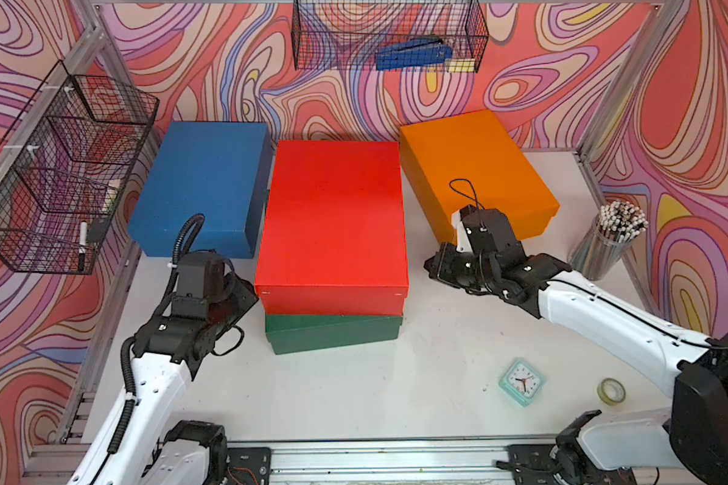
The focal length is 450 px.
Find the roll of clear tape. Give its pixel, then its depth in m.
(610, 392), 0.831 m
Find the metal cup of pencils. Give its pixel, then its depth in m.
(618, 223), 0.855 m
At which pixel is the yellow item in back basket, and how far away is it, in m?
(455, 65), 0.859 m
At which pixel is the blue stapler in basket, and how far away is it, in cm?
(424, 50), 87.8 cm
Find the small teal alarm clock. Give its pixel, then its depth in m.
(519, 381), 0.825 m
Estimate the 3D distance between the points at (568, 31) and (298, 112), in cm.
66.8
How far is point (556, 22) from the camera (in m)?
0.997
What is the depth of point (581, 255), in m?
0.963
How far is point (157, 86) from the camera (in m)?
1.106
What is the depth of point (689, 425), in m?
0.434
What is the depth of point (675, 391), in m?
0.432
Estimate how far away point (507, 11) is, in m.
0.980
